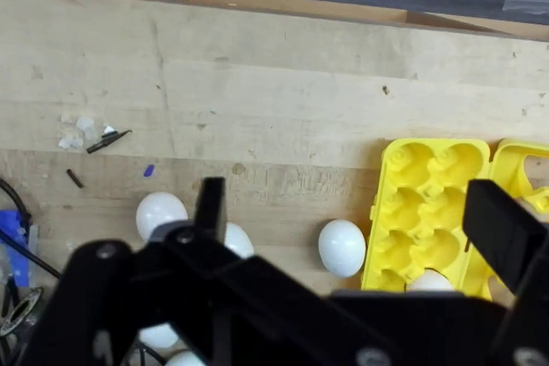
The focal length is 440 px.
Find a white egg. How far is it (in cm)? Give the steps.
Position in the image: (340, 240)
Opposite edges: (342, 219), (342, 277)
Size in the image = 277 - 219 = 58 px
Actual size ~ 5.6 cm
Distance from the camera = focal length * actual size / size in the image = 440 * 5.6 / 58 = 42.5 cm
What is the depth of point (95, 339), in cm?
8.1
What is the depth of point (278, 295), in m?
0.087
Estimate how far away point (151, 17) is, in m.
0.362
